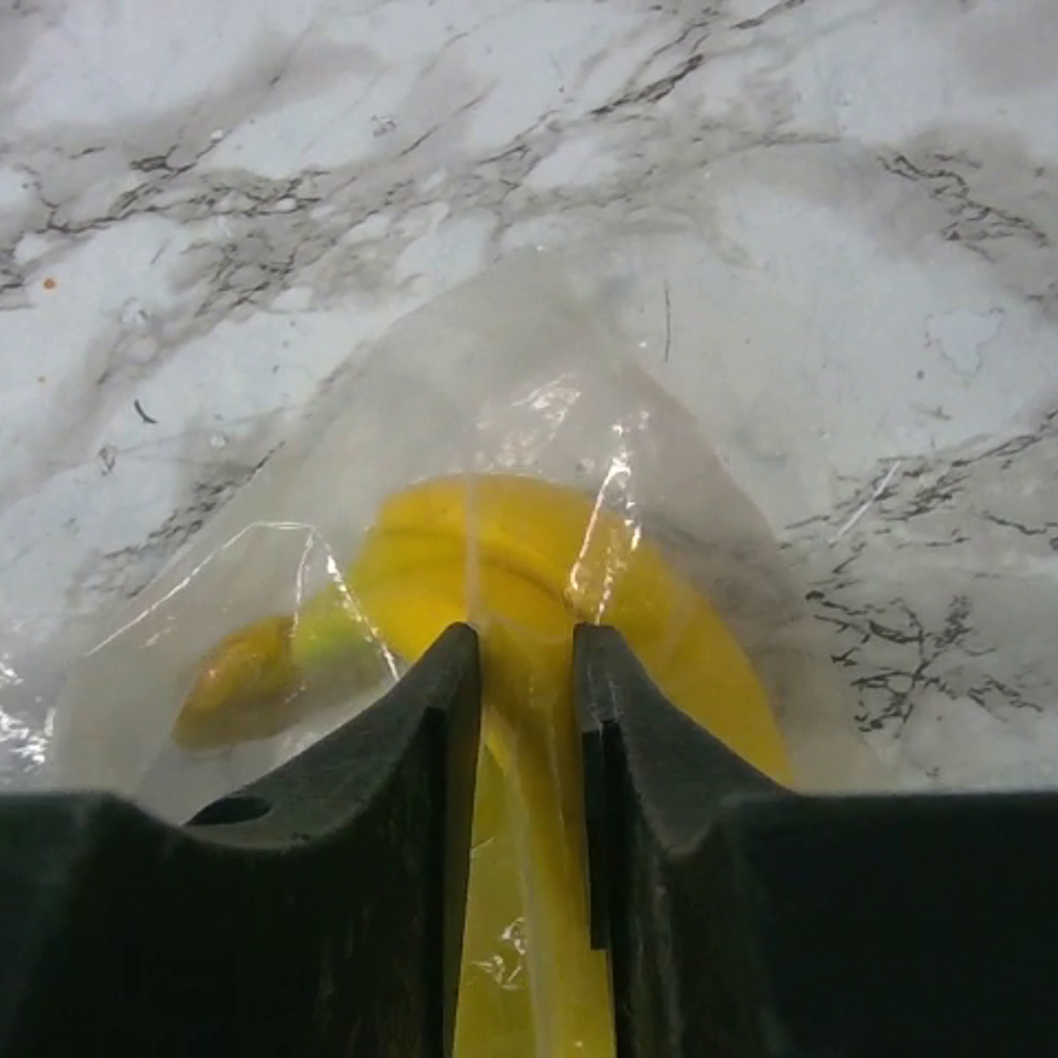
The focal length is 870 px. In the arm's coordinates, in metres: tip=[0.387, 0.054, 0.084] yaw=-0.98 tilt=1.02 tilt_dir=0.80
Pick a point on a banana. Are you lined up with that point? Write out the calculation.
Banana: pixel (503, 552)
Spot straight below the gripper: (544, 638)
Offset right in the image ≈ -0.013 m
Offset up in the image ≈ 0.017 m
Image right, in the arm's axes = (cos(yaw), sin(yaw)) = (cos(-0.98), sin(-0.98)) = (0.557, -0.830)
Image up, in the arm's axes = (-sin(yaw), cos(yaw)) = (0.830, 0.557)
Move = offset right × image right + offset up × image up = -0.013 × (0.557, -0.830) + 0.017 × (0.830, 0.557) = (0.007, 0.020) m
New position = tip + move = (0.387, 0.054) + (0.007, 0.020) = (0.394, 0.074) m
Length of the move = √(0.007² + 0.020²) = 0.021 m
Lined up (within 0.02 m)? 0.021 ≥ 0.02, so no
